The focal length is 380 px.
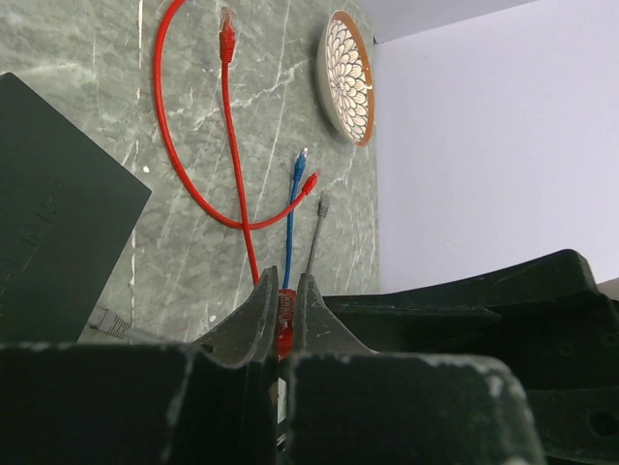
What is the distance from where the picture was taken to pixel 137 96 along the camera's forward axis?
0.28 m

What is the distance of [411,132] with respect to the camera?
0.83 meters

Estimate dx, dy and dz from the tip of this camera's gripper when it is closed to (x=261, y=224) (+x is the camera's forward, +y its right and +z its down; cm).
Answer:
(25.8, -4.4, -2.9)

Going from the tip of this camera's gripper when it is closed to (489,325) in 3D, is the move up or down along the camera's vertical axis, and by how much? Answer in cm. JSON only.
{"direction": "down", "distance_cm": 2.0}

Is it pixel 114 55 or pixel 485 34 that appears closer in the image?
pixel 114 55

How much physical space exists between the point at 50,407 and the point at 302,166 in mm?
455

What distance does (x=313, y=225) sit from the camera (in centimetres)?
53.6

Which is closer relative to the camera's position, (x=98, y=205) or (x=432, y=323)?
(x=432, y=323)

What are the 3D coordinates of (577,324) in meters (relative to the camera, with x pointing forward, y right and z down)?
(0.143, 0.103, 0.034)

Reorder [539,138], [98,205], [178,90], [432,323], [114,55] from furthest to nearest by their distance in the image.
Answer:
[539,138] → [178,90] → [114,55] → [98,205] → [432,323]

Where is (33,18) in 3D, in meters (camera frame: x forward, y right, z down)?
(0.220, -0.161, -0.126)

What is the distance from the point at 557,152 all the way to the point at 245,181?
0.62 m

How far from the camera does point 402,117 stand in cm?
83.9

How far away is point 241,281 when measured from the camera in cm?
38.3

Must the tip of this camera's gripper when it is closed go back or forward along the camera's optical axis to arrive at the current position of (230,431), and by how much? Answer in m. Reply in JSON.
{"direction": "back", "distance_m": 0.094}

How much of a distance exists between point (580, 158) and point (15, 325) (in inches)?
32.63

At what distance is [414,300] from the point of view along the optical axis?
0.16 m

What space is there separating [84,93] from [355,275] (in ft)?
1.69

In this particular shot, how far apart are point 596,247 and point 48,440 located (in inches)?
32.47

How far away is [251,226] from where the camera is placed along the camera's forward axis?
0.39 m

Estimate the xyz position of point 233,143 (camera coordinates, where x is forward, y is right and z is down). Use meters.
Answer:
(0.377, -0.074, -0.091)

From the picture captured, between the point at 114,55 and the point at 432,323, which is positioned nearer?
the point at 432,323

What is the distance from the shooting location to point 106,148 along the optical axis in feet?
0.85

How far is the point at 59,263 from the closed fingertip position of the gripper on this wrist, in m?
0.14

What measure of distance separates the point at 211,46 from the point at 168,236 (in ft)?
0.62

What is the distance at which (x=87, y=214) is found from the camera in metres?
0.22

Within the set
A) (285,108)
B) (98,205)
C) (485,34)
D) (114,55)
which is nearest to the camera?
(98,205)
